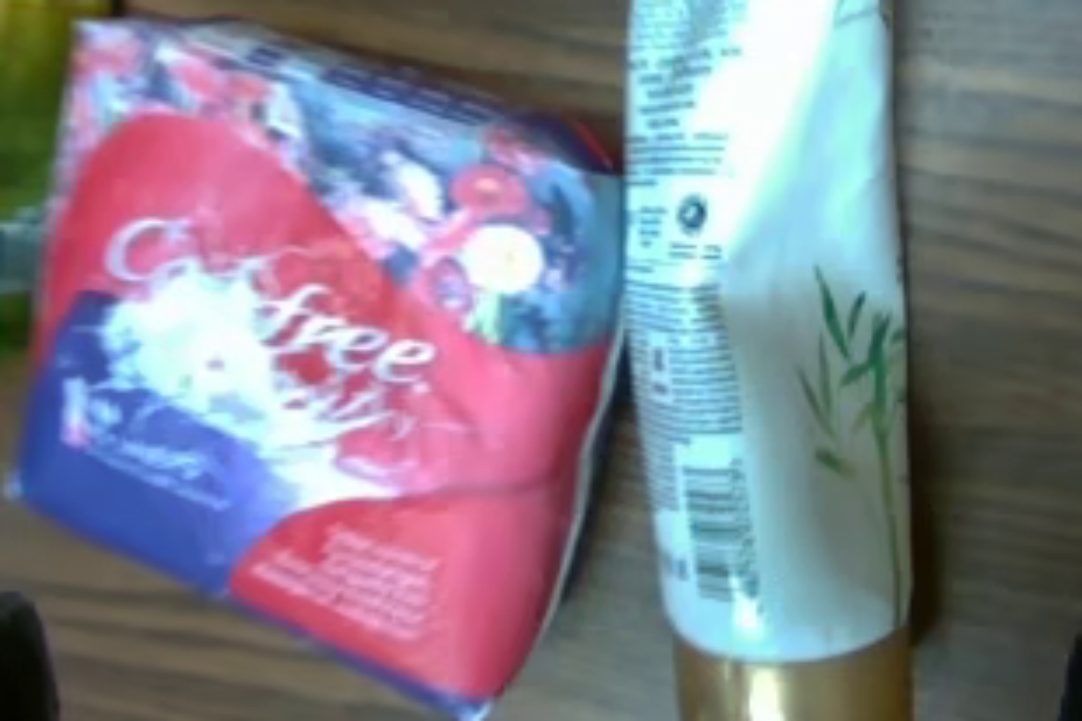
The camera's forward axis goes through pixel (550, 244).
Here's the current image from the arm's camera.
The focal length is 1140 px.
<question>pos of the tube relative to cam, x right, y down, z forward, in meters</question>
<answer>(0.040, -0.001, 0.210)</answer>
<question>Determine the vector, in meters, from the camera's origin to the snack pack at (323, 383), with components along x right, y down, z forward.</question>
<answer>(-0.044, 0.027, 0.222)</answer>
